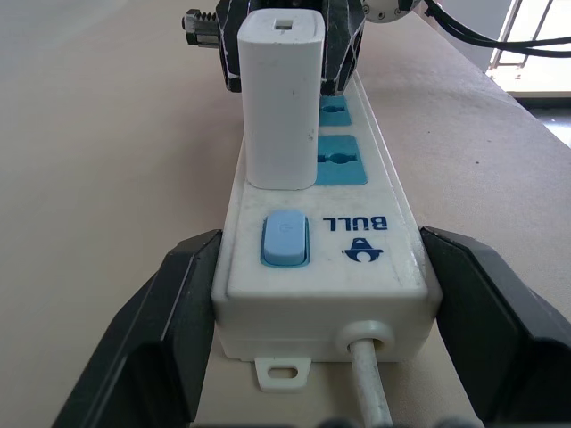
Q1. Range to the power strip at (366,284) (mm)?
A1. 85 millimetres, roughly.

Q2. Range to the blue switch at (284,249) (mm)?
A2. 91 millimetres, roughly.

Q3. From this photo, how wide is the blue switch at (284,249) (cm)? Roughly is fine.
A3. It's about 1 centimetre across.

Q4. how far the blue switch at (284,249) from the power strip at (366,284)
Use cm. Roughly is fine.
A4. My estimate is 2 centimetres.

